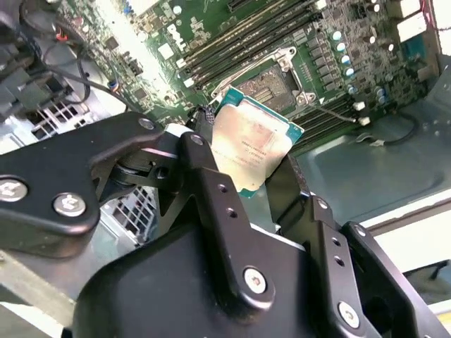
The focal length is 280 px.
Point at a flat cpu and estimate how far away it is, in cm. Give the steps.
Pixel: (250, 144)
Endpoints: (212, 124), (278, 164)
Span in the image = √((278 - 212)² + (164 - 124)²) = 77 px
True span ≈ 4.3 cm
Distance = focal length · true span / span in the image = 280 · 4.3 / 77 = 15.6 cm
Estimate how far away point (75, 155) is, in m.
0.08
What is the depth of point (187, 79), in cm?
29.6
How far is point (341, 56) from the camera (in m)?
0.29
